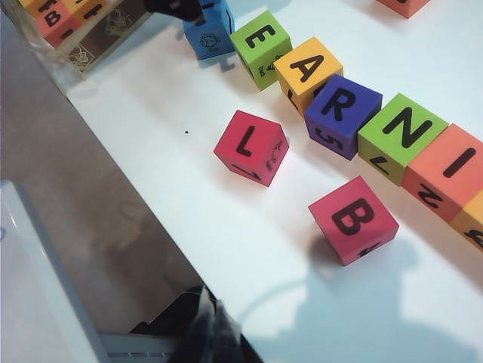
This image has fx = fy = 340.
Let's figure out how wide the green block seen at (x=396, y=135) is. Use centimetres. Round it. ~7 cm.
